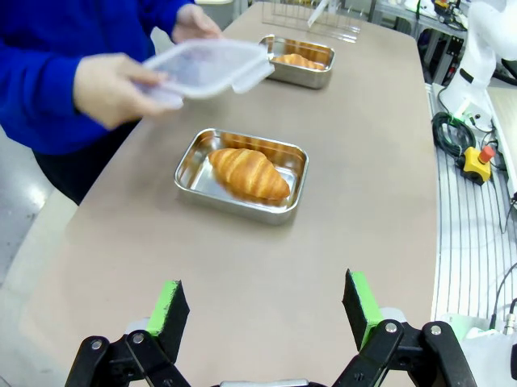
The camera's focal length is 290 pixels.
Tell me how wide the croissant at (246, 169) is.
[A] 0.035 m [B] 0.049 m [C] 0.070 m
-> C
